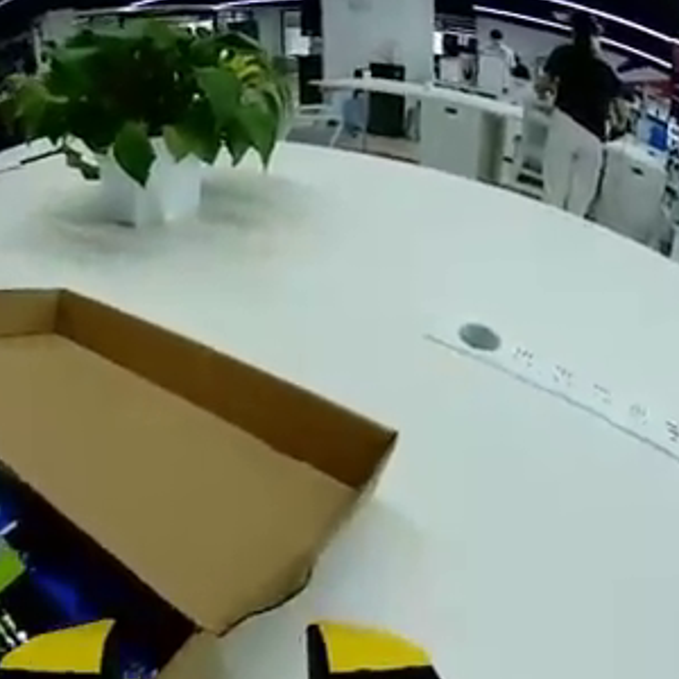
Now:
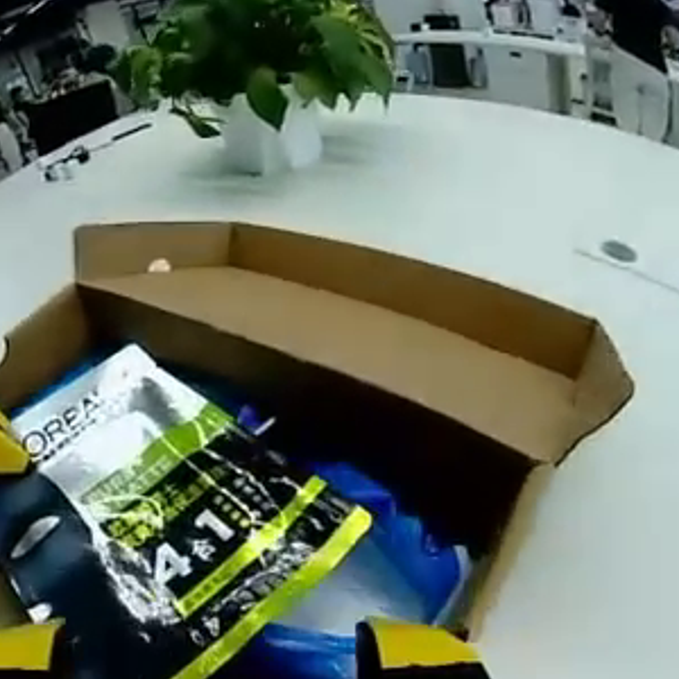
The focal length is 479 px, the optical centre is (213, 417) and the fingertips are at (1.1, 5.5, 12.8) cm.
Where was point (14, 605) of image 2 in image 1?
out of view
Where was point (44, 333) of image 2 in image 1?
out of view
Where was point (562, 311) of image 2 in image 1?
[358, 420]
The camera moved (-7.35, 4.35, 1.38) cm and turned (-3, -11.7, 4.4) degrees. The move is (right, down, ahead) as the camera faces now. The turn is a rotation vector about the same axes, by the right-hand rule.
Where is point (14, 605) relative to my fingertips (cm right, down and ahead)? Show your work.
Same point in image 1: out of view, so can't triangulate
Depth by eye ≈ 17.6 cm
Right of the camera ≈ -8.3 cm
Down from the camera ≈ 7.8 cm
From the fingertips = (right, down, depth) - fingertips = (-8.3, 7.8, 17.6) - (1.1, 5.5, 12.8) = (-9.4, 2.3, 4.8) cm
Between the fingers? no
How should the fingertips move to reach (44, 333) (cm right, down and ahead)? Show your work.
Same point in image 1: out of view, so can't triangulate
Depth by eye ≈ 29.8 cm
Right of the camera ≈ -11.1 cm
Down from the camera ≈ -5.5 cm
From the fingertips = (right, down, depth) - fingertips = (-11.1, -5.5, 29.8) - (1.1, 5.5, 12.8) = (-12.2, -11.0, 17.0) cm
Between the fingers? no
